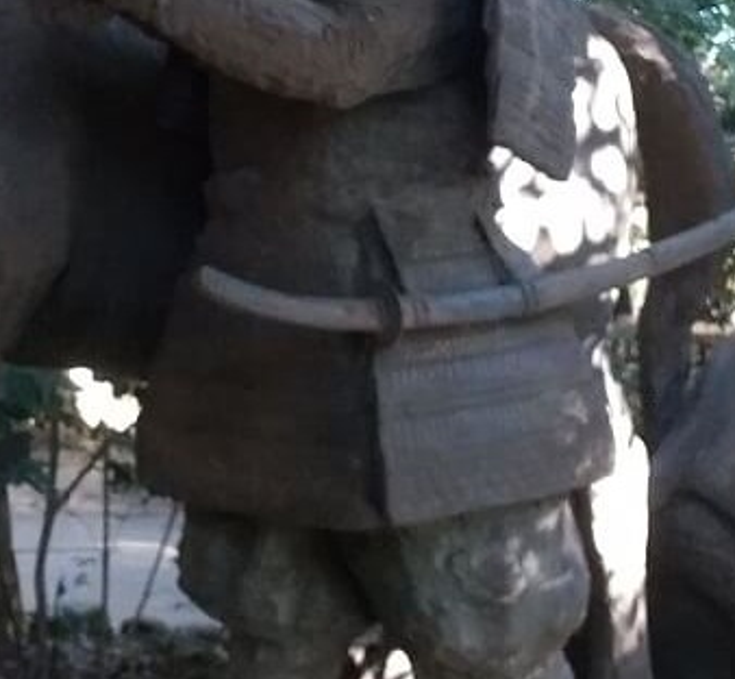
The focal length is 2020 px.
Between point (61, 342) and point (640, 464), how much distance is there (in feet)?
3.67

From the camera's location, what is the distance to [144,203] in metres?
2.66

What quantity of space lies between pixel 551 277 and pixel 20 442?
363 cm

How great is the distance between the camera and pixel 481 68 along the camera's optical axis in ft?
7.80

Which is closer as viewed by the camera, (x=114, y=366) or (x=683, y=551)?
(x=114, y=366)

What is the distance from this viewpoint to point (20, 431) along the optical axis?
5879 mm

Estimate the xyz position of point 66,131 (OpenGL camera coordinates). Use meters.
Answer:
(-0.39, 0.27, -2.57)

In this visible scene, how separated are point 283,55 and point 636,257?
537mm

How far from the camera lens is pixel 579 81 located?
3.32 metres

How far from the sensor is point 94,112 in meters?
2.63

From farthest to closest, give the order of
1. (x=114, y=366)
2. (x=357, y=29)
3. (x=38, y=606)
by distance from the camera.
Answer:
(x=38, y=606)
(x=114, y=366)
(x=357, y=29)

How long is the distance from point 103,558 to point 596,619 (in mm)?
3525

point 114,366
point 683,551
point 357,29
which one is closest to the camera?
point 357,29

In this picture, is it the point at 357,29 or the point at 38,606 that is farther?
the point at 38,606

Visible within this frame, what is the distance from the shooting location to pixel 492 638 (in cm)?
239

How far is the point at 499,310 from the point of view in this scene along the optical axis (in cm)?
236

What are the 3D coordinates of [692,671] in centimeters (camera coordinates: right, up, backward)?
(56, -57, -357)

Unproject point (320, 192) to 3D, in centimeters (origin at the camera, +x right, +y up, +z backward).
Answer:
(-6, 17, -239)

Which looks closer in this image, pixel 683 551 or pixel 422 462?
pixel 422 462

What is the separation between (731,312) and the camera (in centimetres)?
843

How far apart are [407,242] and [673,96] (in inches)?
47.4

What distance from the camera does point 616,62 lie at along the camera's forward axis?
11.3ft

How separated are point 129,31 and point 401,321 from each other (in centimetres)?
67
